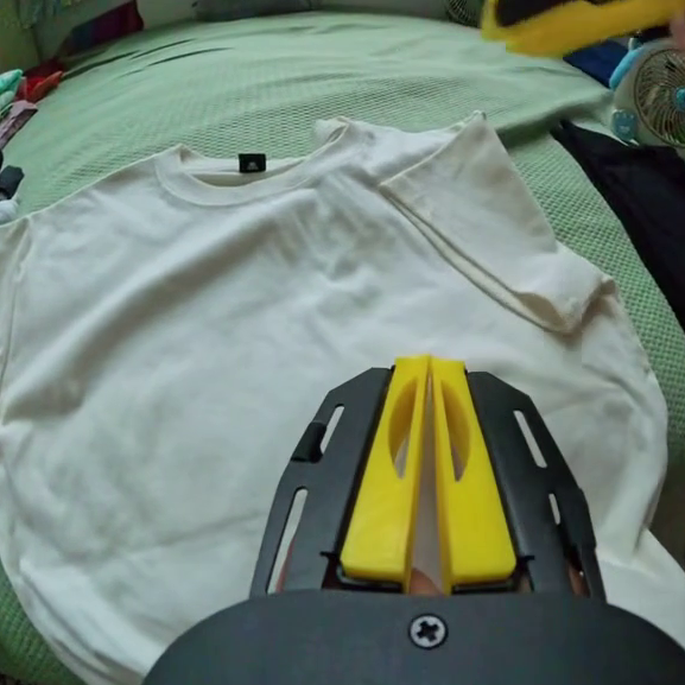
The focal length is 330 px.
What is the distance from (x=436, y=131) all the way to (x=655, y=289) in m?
0.320

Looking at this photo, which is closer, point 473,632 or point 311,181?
point 473,632

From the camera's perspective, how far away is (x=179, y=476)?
0.186 meters

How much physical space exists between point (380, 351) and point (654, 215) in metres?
0.435

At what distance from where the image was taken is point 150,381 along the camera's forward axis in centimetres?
21.4

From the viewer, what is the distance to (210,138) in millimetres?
346

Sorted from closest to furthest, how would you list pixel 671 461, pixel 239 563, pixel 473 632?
pixel 473 632 < pixel 239 563 < pixel 671 461

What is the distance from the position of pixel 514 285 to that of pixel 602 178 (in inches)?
11.04

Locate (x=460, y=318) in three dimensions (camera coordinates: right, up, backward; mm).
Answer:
(85, 19, -232)

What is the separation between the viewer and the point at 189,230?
27.1 centimetres

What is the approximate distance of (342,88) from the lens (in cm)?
42.4

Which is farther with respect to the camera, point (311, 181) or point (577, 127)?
point (577, 127)

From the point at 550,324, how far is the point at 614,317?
0.266 ft

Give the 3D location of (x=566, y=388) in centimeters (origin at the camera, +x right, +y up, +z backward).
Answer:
(16.7, -3.3, -20.8)

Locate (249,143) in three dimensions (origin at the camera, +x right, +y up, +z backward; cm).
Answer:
(-11.5, 22.1, -34.3)

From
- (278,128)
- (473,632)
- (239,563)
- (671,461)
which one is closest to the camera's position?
(473,632)

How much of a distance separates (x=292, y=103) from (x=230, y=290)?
0.310 m

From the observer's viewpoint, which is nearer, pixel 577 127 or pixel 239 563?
pixel 239 563

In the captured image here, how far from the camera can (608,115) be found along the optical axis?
20.51 inches

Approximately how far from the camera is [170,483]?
0.184 m

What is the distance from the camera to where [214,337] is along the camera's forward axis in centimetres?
22.9

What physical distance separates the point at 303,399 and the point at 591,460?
0.701 ft

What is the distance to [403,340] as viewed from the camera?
0.222 m
